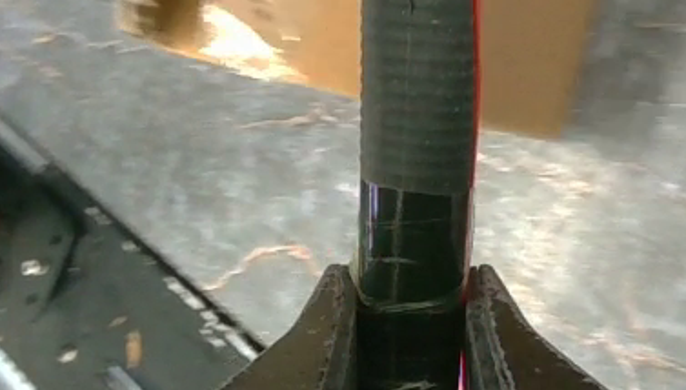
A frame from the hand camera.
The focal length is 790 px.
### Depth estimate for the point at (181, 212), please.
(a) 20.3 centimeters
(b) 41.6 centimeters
b

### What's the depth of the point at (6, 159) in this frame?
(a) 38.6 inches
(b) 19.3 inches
b

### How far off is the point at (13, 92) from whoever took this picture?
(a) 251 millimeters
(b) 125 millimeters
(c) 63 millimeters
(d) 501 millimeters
d

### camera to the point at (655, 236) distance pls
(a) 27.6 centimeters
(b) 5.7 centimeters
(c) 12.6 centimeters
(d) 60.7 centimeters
a

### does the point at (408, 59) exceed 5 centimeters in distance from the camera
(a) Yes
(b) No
a

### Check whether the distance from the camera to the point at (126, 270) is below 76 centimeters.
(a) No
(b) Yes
b

